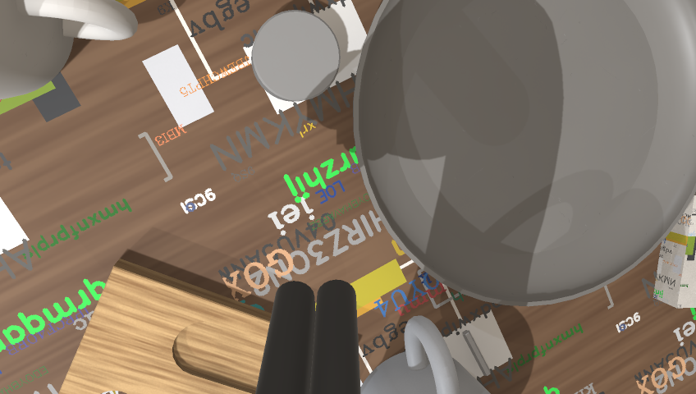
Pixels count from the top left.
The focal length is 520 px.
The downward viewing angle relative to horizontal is 75°.
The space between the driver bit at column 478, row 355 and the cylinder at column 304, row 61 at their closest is 15.5 centimeters.
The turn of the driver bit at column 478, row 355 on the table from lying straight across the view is 61°.
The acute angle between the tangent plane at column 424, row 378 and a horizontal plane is 87°.
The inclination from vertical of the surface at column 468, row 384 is 3°.
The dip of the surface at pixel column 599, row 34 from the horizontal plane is 0°.
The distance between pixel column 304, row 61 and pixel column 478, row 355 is 18.8 centimeters.
